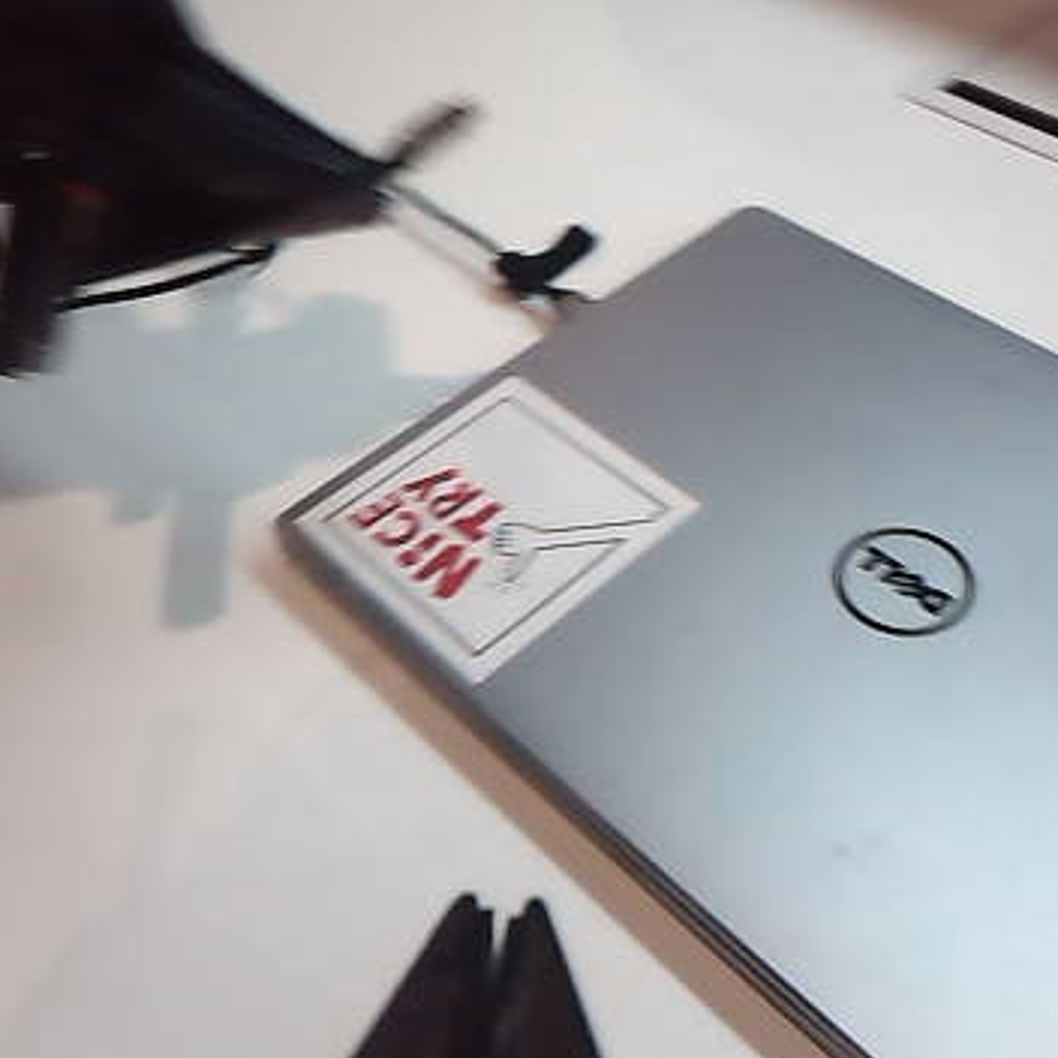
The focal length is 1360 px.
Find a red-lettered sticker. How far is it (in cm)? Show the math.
Position in the image: (506, 512)
Edge pixels: (385, 602), (599, 436)
Size in the image = sqrt((599 - 385)^2 + (602 - 436)^2) = 271 px
True size ≈ 9.0 cm
Depth = focal length * true size / size in the image = 1360 * 9.0 / 271 = 45.2 cm
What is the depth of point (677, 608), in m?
0.397
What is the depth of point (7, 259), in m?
0.311
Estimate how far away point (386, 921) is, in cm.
35.3
